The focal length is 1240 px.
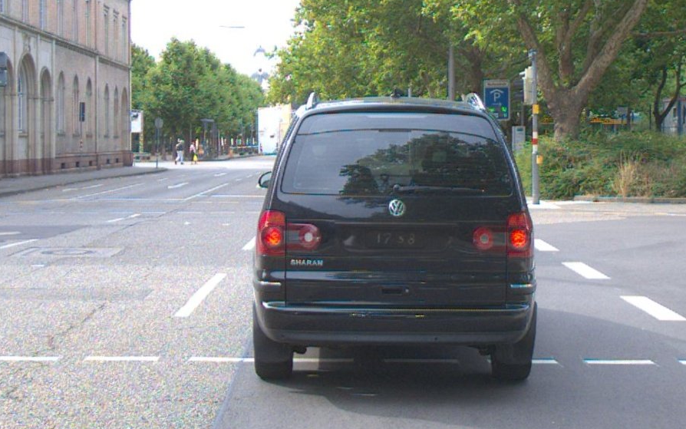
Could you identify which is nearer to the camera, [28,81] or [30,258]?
[30,258]

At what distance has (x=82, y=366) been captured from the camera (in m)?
8.22

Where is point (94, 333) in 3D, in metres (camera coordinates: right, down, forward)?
(-1.88, 0.86, 9.55)

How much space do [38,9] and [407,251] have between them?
160ft

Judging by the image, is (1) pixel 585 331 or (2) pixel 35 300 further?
(2) pixel 35 300

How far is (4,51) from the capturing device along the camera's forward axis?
47.5 meters

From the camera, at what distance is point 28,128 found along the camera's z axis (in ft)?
173

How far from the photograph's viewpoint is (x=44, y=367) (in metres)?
8.19

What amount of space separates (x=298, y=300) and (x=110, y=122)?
2609 inches

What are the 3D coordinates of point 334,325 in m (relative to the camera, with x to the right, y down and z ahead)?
(-0.05, 0.57, 6.80)

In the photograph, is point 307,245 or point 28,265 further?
point 28,265

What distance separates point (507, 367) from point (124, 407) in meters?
2.33

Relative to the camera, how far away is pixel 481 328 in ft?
22.3

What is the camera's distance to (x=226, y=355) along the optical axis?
8610 millimetres

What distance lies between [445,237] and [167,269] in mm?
7650

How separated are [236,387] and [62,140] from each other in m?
51.8

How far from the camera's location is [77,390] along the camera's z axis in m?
7.44

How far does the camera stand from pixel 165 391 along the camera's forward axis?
7423 mm

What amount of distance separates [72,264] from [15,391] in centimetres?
726

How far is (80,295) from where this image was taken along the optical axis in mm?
11730

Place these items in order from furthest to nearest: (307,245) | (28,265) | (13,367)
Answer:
(28,265), (13,367), (307,245)

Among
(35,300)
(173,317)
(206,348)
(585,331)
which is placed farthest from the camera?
(35,300)

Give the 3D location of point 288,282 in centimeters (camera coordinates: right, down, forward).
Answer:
(-30, 35, 687)
